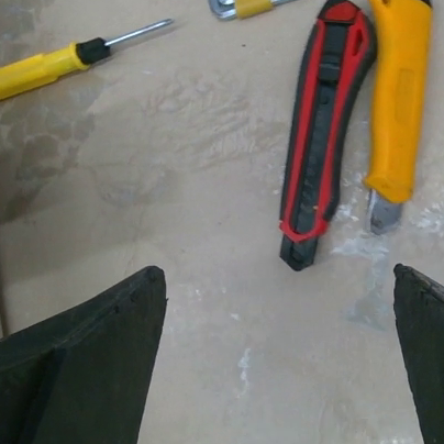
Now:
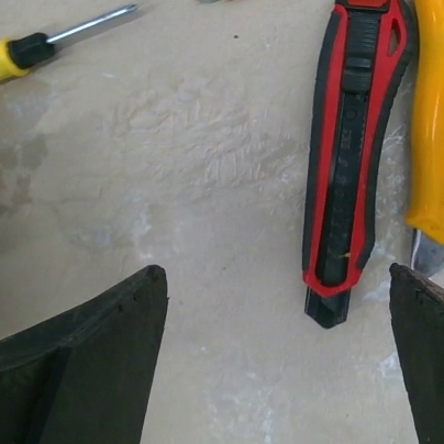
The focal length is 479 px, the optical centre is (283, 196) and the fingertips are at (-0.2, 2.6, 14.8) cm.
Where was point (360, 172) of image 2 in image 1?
[328, 143]
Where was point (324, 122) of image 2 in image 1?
[303, 104]
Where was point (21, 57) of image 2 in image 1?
[85, 54]
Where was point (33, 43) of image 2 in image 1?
[95, 45]
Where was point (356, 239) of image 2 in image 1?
[323, 195]
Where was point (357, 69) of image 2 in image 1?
[329, 64]
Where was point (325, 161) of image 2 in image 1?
[302, 133]
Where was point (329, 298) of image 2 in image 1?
[299, 243]
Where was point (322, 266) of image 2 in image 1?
[296, 218]
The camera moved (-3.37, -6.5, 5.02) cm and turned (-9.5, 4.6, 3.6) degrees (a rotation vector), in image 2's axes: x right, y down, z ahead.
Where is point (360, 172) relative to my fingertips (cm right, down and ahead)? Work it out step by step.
Match in image 1: (328, 143)
Lens distortion: small
With the camera's turn undone = (328, 143) rotated by (9.5, -4.6, -3.6) degrees = (284, 59)
Parallax in y = 59 - 172 = -113 px
Pixels from centre = 59 - 196 = -137 px
Depth = (focal length · move down - pixels from centre · move ahead) / parallax = (479 · (-6.5) - (-137) · 5.02) / (-113) = (-3113.5 - (-687.74)) / (-113) = -2425.76 / (-113) = 21.5 cm
Right of the camera = (x - centre x) · depth / focal length = (360 - 283) · 21.5 / 479 = 3.5 cm
Down from the camera = (y - centre y) · depth / focal length = (172 - 196) · 21.5 / 479 = -1.1 cm
Offset = (right, down, depth) - fingertips = (3.5, -1.1, 21.5) - (-0.2, 2.6, 14.8) = (3.7, -3.7, 6.7) cm
Would the fingertips close on that exact spot? no
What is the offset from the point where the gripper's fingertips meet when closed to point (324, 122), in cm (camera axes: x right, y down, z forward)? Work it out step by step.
Match in image 1: (303, 104)
Lens distortion: small
With the camera's turn undone = (303, 104) rotated by (9.5, -4.6, -3.6) degrees = (256, 18)
Parallax in y = 18 - 122 = -104 px
Pixels from centre = 18 - 196 = -178 px
Depth = (focal length · move down - pixels from centre · move ahead) / parallax = (479 · (-6.5) - (-178) · 5.02) / (-104) = (-3113.5 - (-893.56)) / (-104) = -2219.94 / (-104) = 21.3 cm
Right of the camera = (x - centre x) · depth / focal length = (324 - 283) · 21.3 / 479 = 1.8 cm
Down from the camera = (y - centre y) · depth / focal length = (122 - 196) · 21.3 / 479 = -3.3 cm
Offset = (right, down, depth) - fingertips = (1.8, -3.3, 21.3) - (-0.2, 2.6, 14.8) = (2.0, -5.9, 6.5) cm
Would the fingertips close on that exact spot? no
